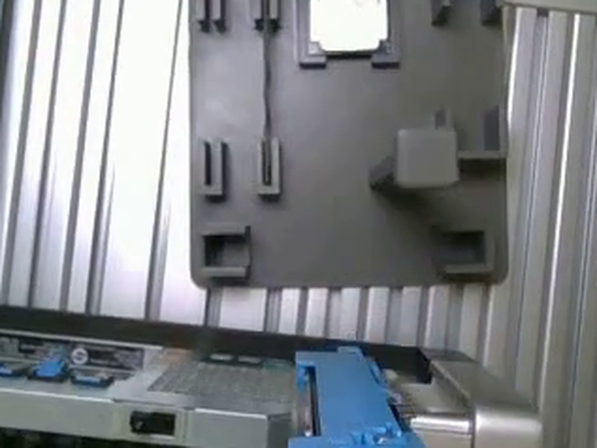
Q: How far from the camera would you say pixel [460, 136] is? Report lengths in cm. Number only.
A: 48.3
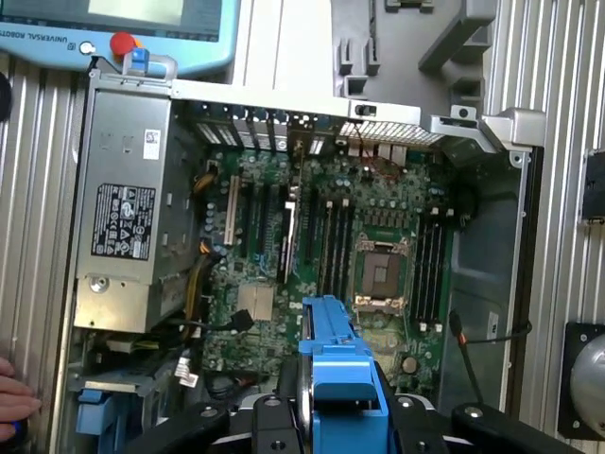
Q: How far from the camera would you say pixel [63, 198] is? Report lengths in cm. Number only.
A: 49.2
